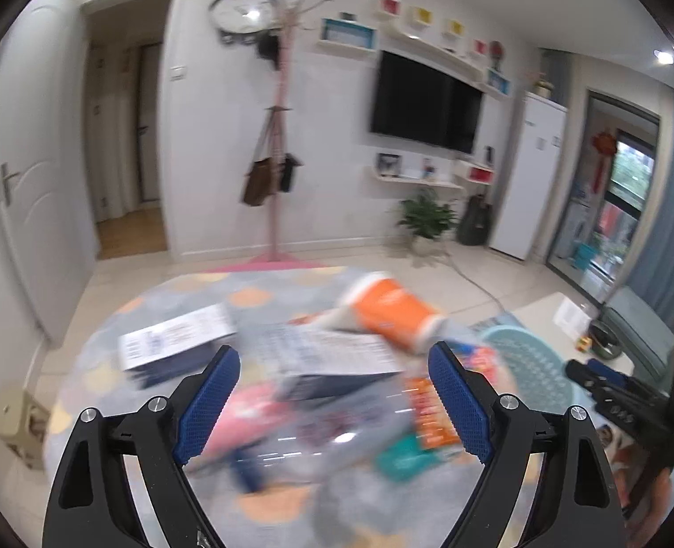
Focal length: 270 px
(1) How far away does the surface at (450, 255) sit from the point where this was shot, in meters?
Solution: About 2.206 meters.
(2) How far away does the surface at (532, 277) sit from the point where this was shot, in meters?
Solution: About 2.125 meters.
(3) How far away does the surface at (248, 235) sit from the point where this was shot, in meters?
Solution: About 1.757 meters.
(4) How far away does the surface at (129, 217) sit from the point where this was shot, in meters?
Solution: About 2.244 meters.
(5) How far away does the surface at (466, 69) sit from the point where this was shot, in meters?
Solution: About 1.551 meters.
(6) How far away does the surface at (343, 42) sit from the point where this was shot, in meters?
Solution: About 1.227 meters.
